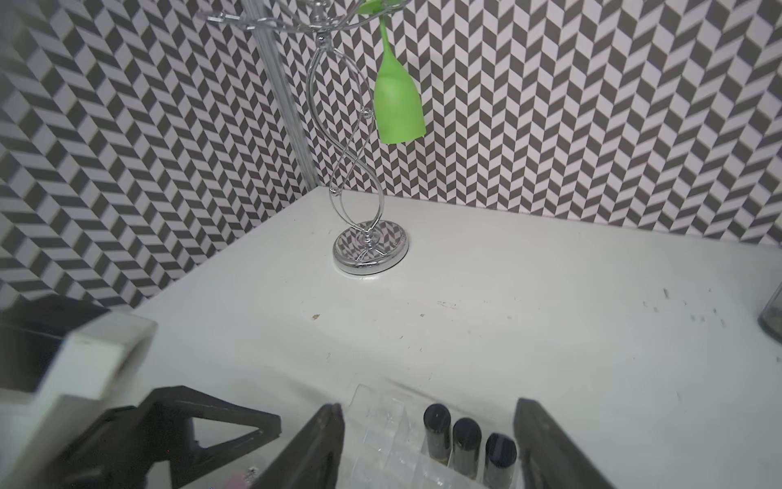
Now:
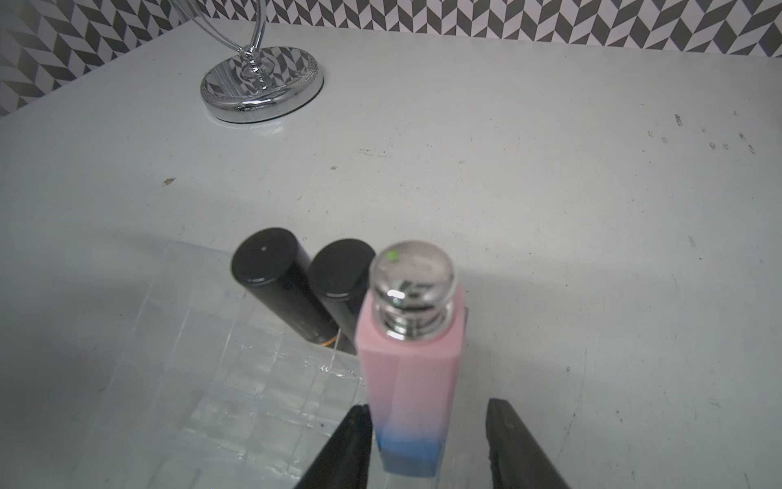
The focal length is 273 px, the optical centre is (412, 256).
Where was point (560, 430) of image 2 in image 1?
out of view
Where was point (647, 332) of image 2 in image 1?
[645, 463]
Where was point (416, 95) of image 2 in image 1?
[473, 259]
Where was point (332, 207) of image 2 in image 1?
[424, 346]
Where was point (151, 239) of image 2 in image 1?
[312, 360]
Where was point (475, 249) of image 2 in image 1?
[524, 388]
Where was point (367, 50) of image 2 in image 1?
[434, 218]
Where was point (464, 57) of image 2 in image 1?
[504, 228]
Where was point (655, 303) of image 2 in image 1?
[651, 442]
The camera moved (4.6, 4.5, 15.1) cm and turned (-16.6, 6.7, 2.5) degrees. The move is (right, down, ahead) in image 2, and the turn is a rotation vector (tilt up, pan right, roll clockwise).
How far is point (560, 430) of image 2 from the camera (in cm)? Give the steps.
Match in image 1: out of view, so can't triangulate
Estimated depth ~ 14.5 cm
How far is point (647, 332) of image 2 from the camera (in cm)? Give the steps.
Match in image 1: (645, 463)
Lens distortion: small, but non-square pixels can throw off triangulation
Estimated depth ~ 17.1 cm
